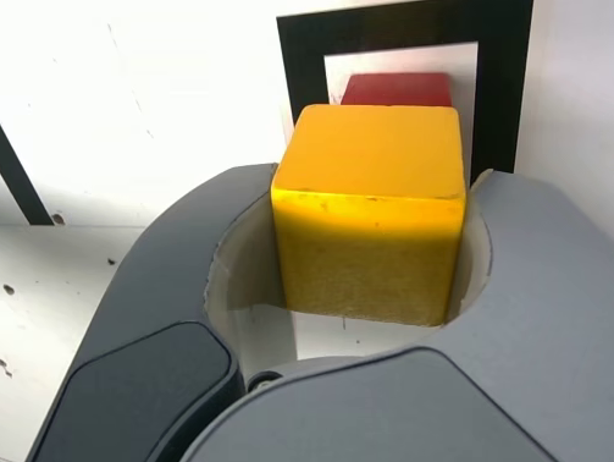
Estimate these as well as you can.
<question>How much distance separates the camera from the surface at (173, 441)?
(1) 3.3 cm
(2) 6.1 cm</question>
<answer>2</answer>
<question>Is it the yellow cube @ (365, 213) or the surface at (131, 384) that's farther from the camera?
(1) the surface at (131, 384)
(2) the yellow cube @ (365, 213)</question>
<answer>2</answer>
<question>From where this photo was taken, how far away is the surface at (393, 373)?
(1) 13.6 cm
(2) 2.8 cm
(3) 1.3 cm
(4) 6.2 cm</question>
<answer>4</answer>
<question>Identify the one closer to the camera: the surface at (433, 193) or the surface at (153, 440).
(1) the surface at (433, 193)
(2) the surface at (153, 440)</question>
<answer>2</answer>
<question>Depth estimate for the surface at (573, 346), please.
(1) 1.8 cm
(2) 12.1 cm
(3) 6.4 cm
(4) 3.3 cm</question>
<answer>3</answer>
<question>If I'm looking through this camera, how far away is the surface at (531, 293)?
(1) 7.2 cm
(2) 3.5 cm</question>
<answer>1</answer>
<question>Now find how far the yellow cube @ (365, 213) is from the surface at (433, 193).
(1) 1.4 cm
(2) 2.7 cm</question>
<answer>1</answer>
